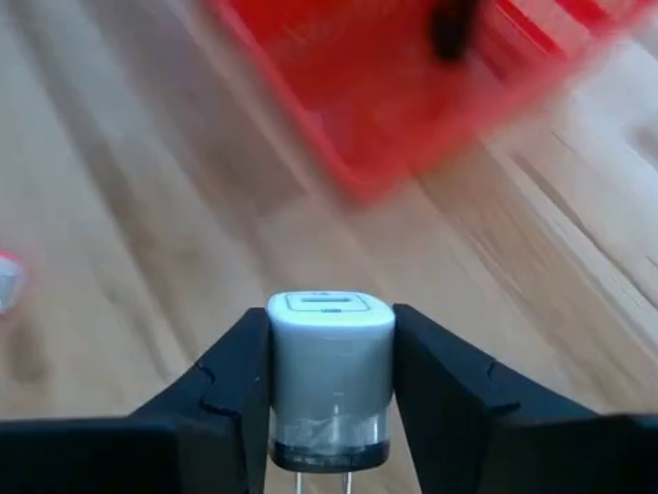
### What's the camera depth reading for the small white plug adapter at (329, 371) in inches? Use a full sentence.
The photo places the small white plug adapter at (329, 371) at a depth of 3.8 inches.

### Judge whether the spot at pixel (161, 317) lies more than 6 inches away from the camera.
Yes

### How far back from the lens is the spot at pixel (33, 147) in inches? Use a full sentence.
From where the picture was taken, the spot at pixel (33, 147) is about 9.2 inches away.

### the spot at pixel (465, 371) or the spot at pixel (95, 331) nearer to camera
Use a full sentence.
Measured from the camera, the closer of the spot at pixel (465, 371) and the spot at pixel (95, 331) is the spot at pixel (465, 371).

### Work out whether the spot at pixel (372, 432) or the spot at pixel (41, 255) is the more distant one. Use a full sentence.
Looking at the spot at pixel (372, 432) and the spot at pixel (41, 255), the one further back is the spot at pixel (41, 255).

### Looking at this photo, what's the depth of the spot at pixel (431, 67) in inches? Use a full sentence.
The spot at pixel (431, 67) appears at a camera distance of 9.2 inches.

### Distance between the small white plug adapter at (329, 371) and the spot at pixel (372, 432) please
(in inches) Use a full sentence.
The distance of the small white plug adapter at (329, 371) from the spot at pixel (372, 432) is about 0.7 inches.

